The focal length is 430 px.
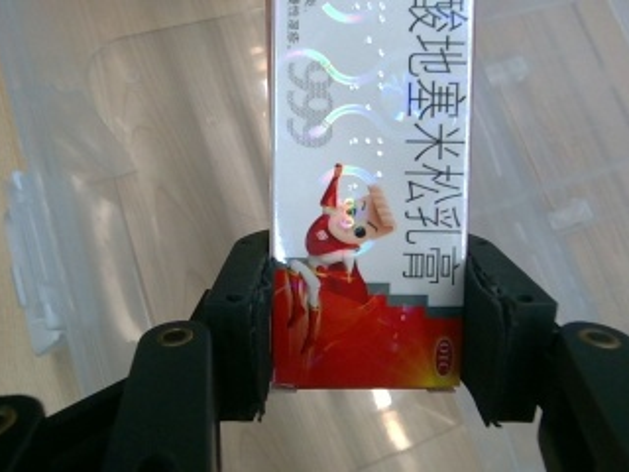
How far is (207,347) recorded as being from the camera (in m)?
0.068

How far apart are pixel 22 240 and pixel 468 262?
257 millimetres

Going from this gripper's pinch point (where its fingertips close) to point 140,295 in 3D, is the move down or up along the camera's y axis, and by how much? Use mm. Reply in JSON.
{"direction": "down", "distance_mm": 27}

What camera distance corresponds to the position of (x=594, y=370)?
0.061 meters

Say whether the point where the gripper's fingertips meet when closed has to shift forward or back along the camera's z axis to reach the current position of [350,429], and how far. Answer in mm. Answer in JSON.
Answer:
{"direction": "forward", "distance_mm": 138}

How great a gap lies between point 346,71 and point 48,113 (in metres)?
0.249

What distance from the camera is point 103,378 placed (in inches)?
9.43

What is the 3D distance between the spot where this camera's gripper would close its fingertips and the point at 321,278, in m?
0.023

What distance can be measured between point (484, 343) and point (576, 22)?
1.167ft

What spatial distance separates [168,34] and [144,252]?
0.483 feet

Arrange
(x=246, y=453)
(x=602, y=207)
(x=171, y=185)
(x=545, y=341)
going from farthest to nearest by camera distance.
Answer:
(x=602, y=207) → (x=171, y=185) → (x=246, y=453) → (x=545, y=341)

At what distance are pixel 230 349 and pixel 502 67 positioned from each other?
31.7 centimetres

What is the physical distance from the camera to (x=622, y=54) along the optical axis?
1.077 ft

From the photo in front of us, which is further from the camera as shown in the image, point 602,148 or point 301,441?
point 602,148

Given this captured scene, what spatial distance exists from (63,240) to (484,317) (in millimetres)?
248

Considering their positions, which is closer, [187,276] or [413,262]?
[413,262]

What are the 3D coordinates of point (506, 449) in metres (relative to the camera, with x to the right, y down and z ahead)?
(0.118, 0.131, 0.258)

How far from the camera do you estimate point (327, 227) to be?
0.090m

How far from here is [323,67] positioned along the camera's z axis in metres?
0.089

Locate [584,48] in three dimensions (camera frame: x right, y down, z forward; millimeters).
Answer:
(209, -145, 325)

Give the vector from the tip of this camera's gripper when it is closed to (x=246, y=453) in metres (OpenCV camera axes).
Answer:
(-0.049, 0.115, 0.129)

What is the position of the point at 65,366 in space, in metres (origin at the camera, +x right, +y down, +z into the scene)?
(-0.139, 0.073, 0.238)

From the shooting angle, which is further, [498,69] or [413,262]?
[498,69]

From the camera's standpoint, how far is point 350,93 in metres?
0.089

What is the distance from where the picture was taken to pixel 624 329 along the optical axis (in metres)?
0.284

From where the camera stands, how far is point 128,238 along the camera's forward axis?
0.839ft

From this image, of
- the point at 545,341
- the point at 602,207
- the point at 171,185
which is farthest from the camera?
the point at 602,207
